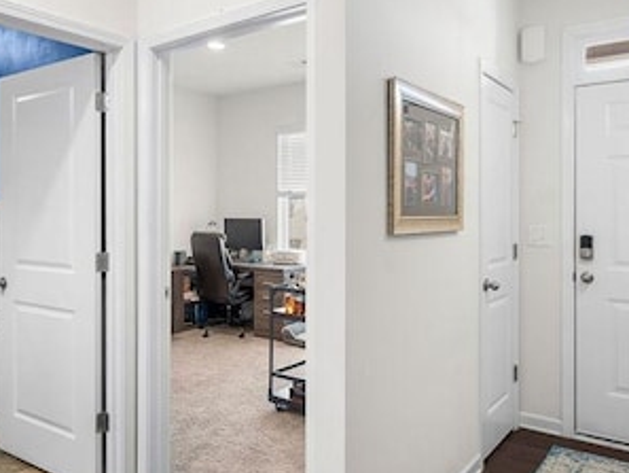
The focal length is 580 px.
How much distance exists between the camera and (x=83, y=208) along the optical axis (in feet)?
8.66

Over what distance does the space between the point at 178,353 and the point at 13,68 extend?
309 cm

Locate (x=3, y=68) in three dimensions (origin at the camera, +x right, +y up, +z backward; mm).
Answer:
(-1815, 973, -3255)

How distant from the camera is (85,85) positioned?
262 cm

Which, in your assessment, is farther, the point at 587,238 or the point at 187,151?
the point at 187,151

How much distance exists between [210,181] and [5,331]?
4.50m

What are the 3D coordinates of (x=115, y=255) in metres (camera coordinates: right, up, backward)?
(-0.91, -0.08, -2.57)

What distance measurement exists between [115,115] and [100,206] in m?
0.42

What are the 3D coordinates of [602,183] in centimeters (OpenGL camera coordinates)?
(162, 30, -342)

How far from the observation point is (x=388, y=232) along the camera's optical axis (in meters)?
2.14

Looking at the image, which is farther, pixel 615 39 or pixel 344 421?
pixel 615 39

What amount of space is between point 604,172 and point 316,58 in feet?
7.23

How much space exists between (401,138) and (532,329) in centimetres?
199

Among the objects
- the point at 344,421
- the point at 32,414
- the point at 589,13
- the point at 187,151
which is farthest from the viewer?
the point at 187,151

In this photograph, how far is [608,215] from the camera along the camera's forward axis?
3415mm

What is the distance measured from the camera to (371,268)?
2.05 m

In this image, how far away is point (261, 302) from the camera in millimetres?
6314

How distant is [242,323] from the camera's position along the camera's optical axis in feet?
21.6

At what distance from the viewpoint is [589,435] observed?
3.49 m

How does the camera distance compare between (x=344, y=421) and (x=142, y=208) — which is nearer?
(x=344, y=421)

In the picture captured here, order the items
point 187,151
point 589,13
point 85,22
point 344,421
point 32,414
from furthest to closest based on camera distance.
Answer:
point 187,151 > point 589,13 > point 32,414 > point 85,22 > point 344,421

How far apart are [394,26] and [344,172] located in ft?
2.20

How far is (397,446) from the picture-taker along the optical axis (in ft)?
7.34
